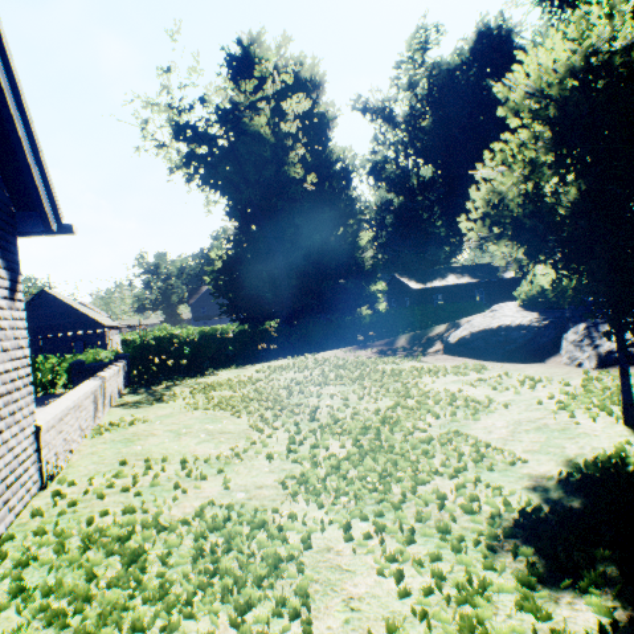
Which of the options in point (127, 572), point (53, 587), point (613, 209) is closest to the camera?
point (53, 587)

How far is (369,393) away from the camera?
29.0 ft

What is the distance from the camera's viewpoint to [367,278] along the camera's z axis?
3535 cm

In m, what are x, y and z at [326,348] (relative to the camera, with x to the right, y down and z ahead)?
(0.57, 1.90, 26.39)

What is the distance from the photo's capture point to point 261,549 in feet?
11.6

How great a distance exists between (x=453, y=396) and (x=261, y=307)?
2462cm

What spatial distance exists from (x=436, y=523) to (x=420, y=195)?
42924 millimetres

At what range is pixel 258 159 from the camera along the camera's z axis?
27.7 m

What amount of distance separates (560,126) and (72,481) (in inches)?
289

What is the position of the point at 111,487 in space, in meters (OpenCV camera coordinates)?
(-2.37, 1.96, 4.97)

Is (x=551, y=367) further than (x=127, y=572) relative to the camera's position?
Yes

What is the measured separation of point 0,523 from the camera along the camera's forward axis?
13.6ft

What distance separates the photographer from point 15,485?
15.0 feet

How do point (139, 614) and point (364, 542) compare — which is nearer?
point (139, 614)

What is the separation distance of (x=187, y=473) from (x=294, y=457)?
1.33 m

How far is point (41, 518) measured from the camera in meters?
4.50

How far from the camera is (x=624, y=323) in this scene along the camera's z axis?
4.67 meters

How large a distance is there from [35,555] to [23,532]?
865 millimetres

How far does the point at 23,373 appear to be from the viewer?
5.09 m

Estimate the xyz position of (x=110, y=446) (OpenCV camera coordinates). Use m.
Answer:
(-3.35, 2.08, 6.95)

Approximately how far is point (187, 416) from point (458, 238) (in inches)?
1620

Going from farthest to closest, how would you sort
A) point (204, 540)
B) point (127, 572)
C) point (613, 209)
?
point (613, 209) > point (204, 540) > point (127, 572)

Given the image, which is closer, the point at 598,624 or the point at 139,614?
the point at 598,624
